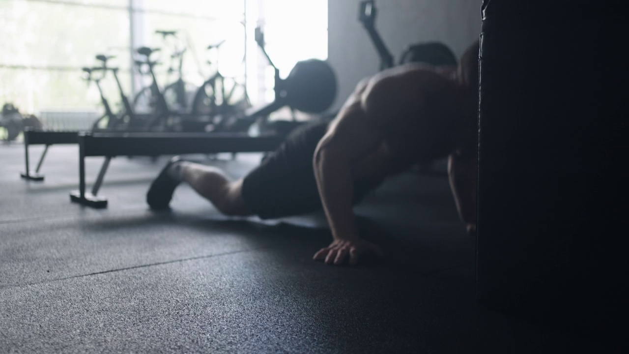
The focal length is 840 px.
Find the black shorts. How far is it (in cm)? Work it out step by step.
Position in the image: (291, 177)
Endpoints: (246, 203), (326, 130)
Size in pixels = √((326 − 246)² + (203 − 130)²) = 108 px
True size ≈ 46.1 cm
Depth = focal length × true size ÷ size in pixels = 840 × 46.1 ÷ 108 = 358.6 cm
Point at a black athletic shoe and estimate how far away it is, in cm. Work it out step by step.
Position in the image: (162, 188)
Endpoints: (153, 210), (175, 156)
Size in pixels = √((175 − 153)² + (210 − 156)²) = 58 px
True size ≈ 28.6 cm
Depth = focal length × true size ÷ size in pixels = 840 × 28.6 ÷ 58 = 414.2 cm
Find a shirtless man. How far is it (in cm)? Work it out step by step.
Position in the image: (355, 154)
Endpoints: (152, 207), (476, 111)
Size in pixels = √((476 − 152)² + (207 − 111)²) = 338 px
True size ≈ 127.2 cm
Depth = focal length × true size ÷ size in pixels = 840 × 127.2 ÷ 338 = 316.1 cm
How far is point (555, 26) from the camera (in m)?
2.432
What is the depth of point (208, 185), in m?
3.858
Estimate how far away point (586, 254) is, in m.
2.411
